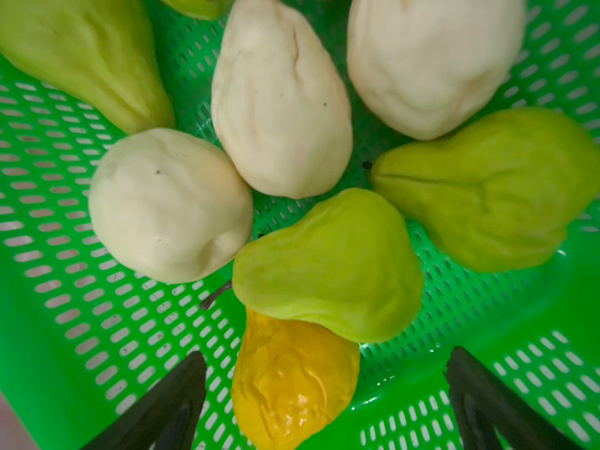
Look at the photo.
The planar move that aligns the end effector with the basket at <44, 311> is 11 centimetres to the left and 1 centimetre up.
